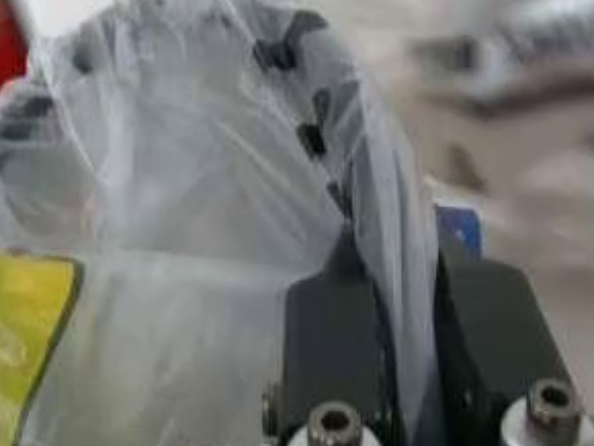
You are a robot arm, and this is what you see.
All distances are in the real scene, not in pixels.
How far off is the point at (506,170) from the point at (291,105)? -> around 0.33 m
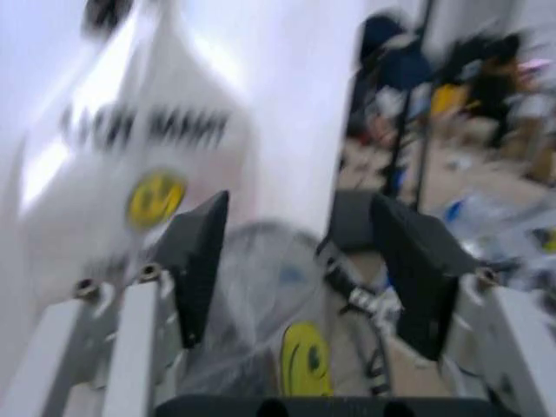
How far off is the point at (89,274) from the point at (288,84)? -> around 0.43 m
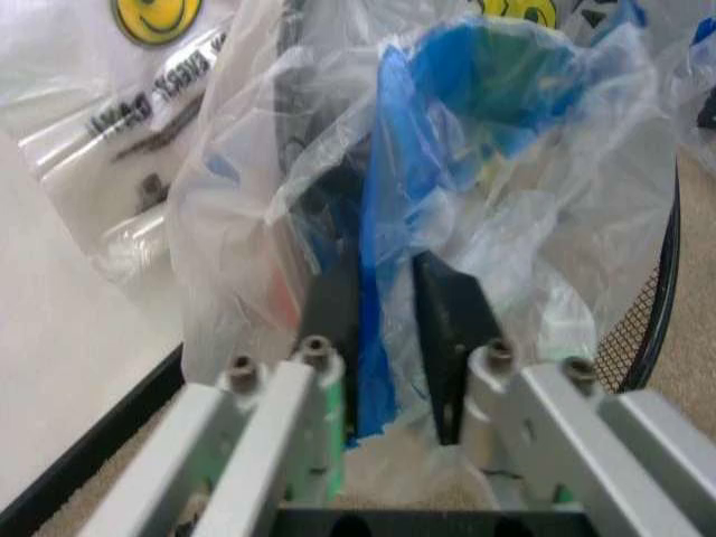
How far off is the point at (103,82) from the point at (37,501)? -> around 0.41 m
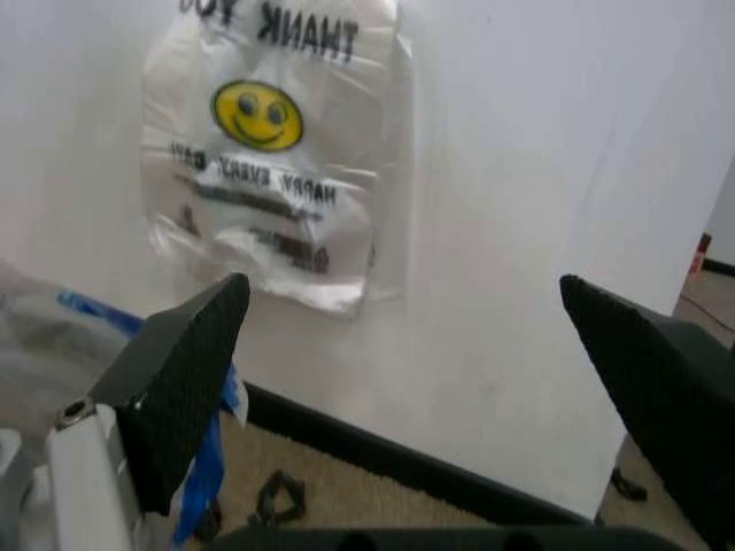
How far off is the hanging bag @ (276,150) from the point at (298,335)? -> around 0.20 m
